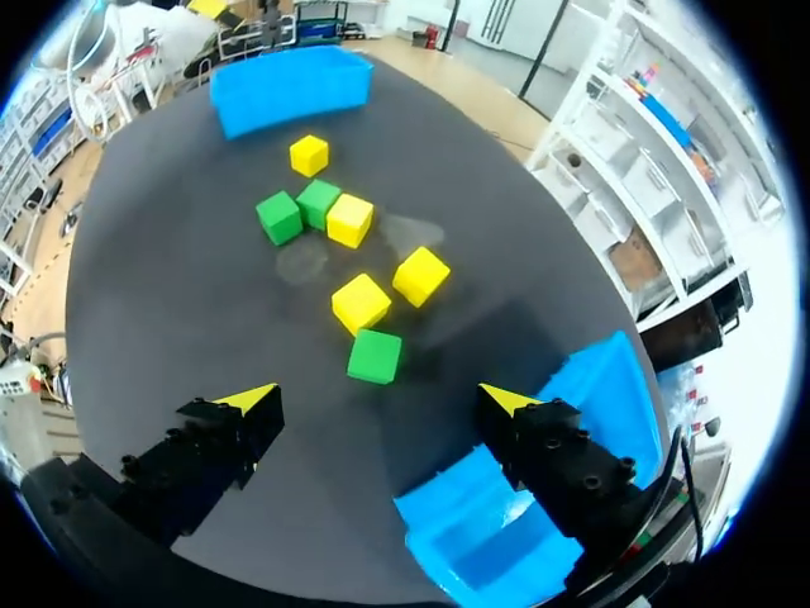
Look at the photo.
Confirm or deny: the green cube @ (375,351) is wider than 70 millimetres.
no
For this image, determine the depth of the green cube @ (375,351). (in millimetres)
167 millimetres
At what distance from the camera does the yellow cube @ (361,303) appear, in millimetres?
179 millimetres
